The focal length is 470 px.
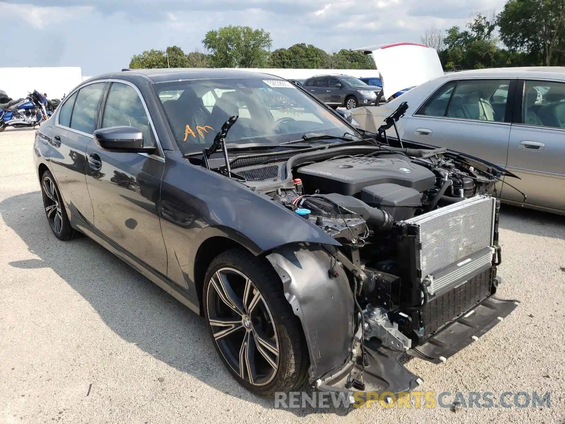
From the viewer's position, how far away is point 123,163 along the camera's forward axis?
11.1 feet

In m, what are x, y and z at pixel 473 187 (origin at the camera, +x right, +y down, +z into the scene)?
(1.31, -0.17, 3.23)

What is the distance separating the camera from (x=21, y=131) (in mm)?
17391

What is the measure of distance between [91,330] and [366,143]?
252cm

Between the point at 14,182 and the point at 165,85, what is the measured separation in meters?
6.12

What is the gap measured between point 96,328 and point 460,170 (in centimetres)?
291

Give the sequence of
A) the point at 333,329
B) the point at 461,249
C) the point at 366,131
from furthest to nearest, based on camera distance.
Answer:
the point at 366,131 → the point at 461,249 → the point at 333,329

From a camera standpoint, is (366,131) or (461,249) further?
(366,131)

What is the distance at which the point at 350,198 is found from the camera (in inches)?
102

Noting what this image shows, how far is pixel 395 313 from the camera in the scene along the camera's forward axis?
98.5 inches

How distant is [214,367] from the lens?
114 inches

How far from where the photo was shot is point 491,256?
9.60 feet

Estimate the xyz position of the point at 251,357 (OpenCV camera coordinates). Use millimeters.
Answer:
(-173, 805, 2604)

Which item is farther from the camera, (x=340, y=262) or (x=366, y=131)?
(x=366, y=131)

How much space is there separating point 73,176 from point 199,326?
1.92 metres

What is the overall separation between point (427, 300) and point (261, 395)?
1.03m

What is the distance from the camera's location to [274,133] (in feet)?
11.7

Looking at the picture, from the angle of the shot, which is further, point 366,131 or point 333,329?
point 366,131

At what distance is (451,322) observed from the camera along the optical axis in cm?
269

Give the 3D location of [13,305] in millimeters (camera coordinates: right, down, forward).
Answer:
(-2162, 755, 3791)

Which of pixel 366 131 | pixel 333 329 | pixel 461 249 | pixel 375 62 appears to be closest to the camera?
pixel 333 329

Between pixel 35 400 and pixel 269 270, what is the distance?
1.58 meters

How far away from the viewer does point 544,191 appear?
16.4 ft
